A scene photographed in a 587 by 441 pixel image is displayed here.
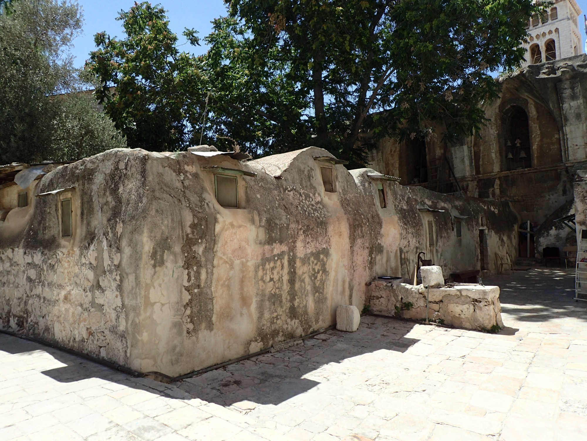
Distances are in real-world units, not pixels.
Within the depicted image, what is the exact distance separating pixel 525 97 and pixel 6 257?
2101cm

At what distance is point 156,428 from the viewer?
3.41 m

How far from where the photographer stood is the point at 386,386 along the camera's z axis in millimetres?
5090

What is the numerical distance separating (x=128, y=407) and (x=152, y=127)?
11.7 m

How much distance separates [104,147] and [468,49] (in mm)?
11908

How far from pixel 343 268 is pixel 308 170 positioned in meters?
2.09

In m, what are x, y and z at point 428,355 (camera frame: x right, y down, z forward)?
(2.06, 2.05, 6.38)

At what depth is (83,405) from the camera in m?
3.88

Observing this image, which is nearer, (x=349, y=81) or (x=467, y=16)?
(x=467, y=16)

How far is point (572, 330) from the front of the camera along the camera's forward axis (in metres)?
7.50

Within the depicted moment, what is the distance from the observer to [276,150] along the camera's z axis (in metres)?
14.8

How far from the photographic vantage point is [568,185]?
59.9ft

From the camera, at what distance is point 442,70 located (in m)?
12.2

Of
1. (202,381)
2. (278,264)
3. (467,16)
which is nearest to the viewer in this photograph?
(202,381)

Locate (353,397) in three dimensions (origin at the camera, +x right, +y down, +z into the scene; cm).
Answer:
(68, 201, 473)

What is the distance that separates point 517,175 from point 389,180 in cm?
1235

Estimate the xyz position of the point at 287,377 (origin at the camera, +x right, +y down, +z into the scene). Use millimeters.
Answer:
(-74, 2042, 5434)

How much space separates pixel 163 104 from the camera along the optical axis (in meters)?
13.9

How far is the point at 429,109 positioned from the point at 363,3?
12.1 ft

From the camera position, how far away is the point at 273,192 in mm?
7070

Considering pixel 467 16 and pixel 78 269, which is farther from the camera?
pixel 467 16

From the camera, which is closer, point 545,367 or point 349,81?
point 545,367

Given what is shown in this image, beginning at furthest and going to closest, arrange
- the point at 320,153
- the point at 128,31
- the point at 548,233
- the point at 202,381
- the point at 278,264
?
the point at 548,233, the point at 128,31, the point at 320,153, the point at 278,264, the point at 202,381
